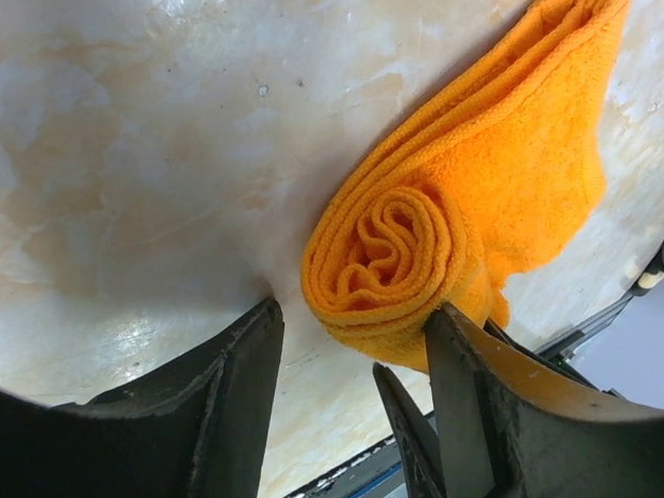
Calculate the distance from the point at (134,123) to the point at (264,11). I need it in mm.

33 mm

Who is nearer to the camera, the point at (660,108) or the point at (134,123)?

Going with the point at (134,123).

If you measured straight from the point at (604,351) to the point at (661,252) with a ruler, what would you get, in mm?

About 248 mm, straight-line.

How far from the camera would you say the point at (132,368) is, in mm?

Roughly 129 mm.

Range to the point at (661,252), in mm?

I'd estimate 626 mm.

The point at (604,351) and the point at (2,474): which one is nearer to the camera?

Going with the point at (2,474).

